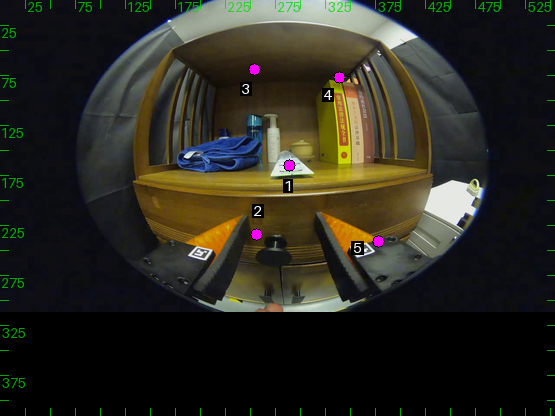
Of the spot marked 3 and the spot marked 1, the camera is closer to the spot marked 1.
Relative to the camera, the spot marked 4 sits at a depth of 42.9 centimeters.
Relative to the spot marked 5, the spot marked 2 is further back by 8.1 centimeters.
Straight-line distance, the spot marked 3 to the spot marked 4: 32.5 centimeters.
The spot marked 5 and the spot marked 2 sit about 13.2 centimeters from each other.
